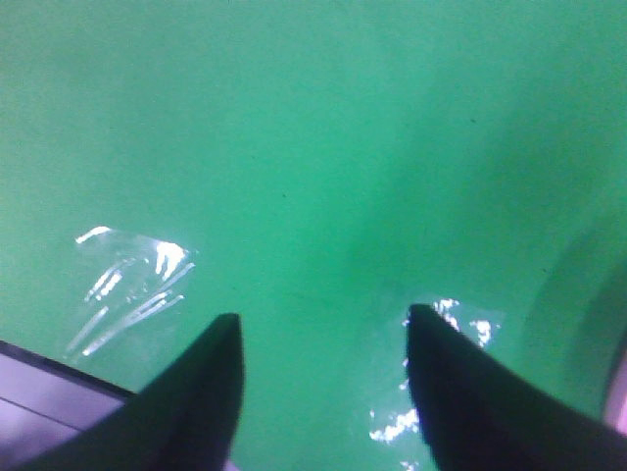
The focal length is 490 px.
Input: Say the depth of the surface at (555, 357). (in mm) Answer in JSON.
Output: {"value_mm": 226}
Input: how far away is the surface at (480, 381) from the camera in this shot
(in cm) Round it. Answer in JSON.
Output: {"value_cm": 8}
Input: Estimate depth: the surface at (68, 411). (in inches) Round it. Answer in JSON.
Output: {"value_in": 10}
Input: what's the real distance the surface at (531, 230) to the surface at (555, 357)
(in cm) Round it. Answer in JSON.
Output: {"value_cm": 6}
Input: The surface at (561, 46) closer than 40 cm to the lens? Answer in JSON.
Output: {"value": true}
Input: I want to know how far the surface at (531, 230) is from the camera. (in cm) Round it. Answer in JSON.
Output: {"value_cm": 22}
